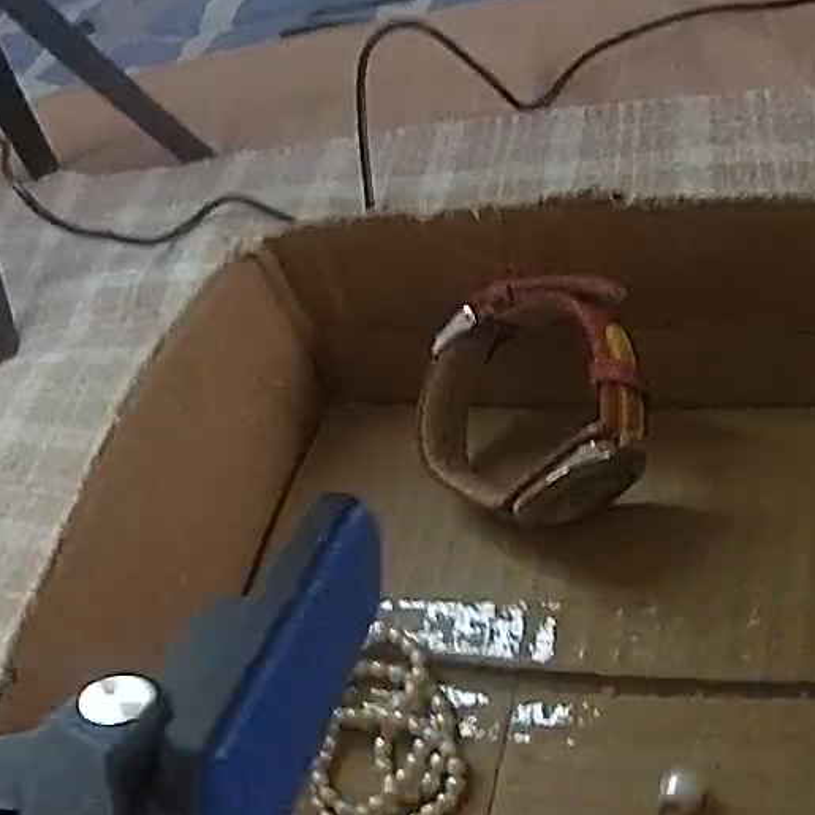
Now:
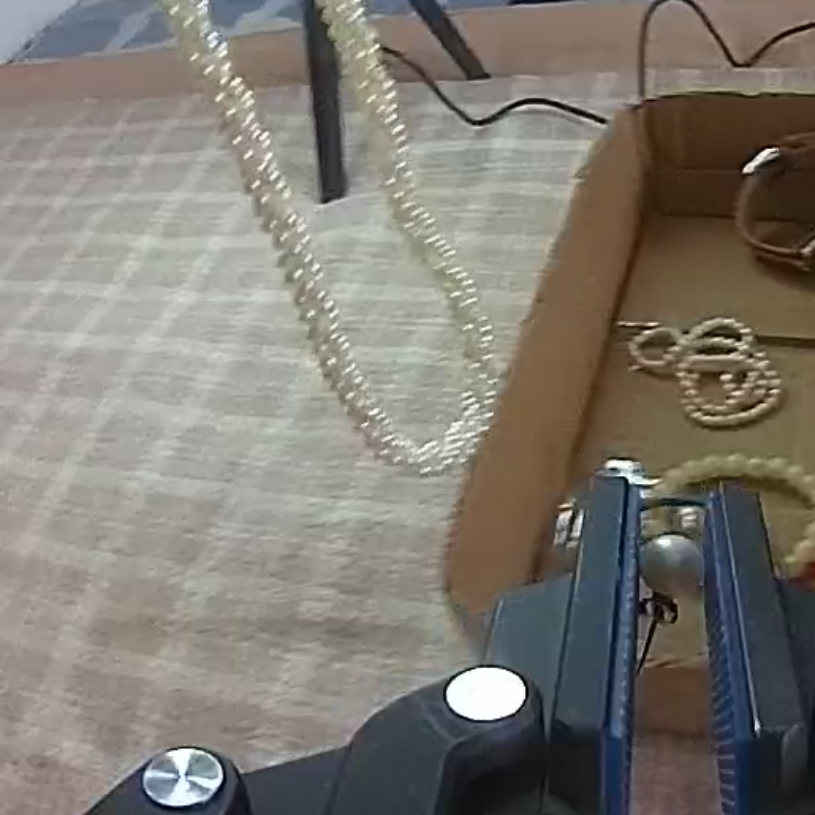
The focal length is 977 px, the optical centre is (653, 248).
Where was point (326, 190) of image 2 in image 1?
out of view
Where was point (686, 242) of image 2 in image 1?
[367, 458]
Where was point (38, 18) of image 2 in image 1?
out of view
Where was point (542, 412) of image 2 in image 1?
out of view
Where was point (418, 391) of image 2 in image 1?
hidden
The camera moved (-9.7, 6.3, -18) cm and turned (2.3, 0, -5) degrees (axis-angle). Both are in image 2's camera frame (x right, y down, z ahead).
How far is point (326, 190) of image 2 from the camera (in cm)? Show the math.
Match in image 1: out of view, so can't triangulate
Depth ≈ 50.3 cm
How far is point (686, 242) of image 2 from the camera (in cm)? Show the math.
Match in image 1: (367, 458)
Lens distortion: too large to triangulate
Depth ≈ 43.3 cm
